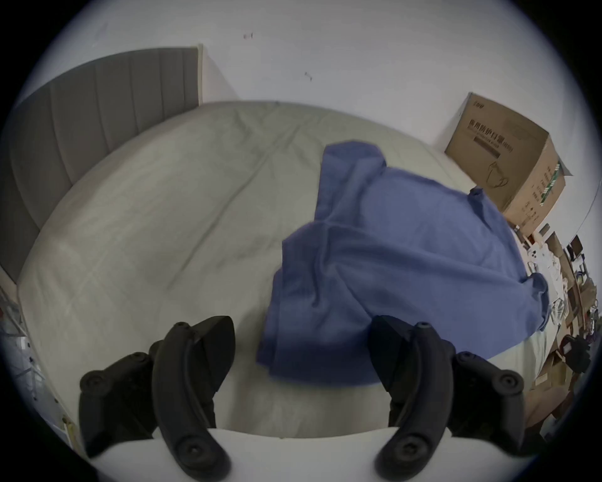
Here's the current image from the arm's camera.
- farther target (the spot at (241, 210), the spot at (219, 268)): spot at (241, 210)
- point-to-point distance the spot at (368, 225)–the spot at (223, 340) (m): 0.17
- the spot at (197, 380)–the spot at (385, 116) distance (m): 1.14
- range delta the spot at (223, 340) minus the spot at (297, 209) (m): -0.10
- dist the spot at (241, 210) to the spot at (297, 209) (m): 0.06
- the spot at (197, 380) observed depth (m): 0.05
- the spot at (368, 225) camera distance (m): 0.19
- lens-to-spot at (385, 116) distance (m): 0.75
